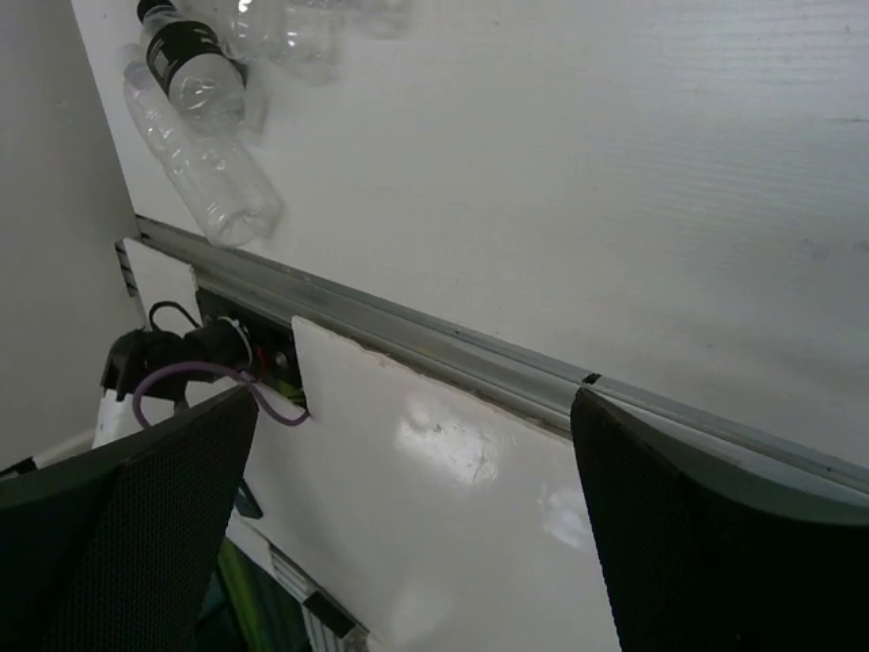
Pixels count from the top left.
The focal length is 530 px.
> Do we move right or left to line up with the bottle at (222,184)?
Left.
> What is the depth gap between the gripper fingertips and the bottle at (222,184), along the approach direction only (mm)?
318 mm forward.
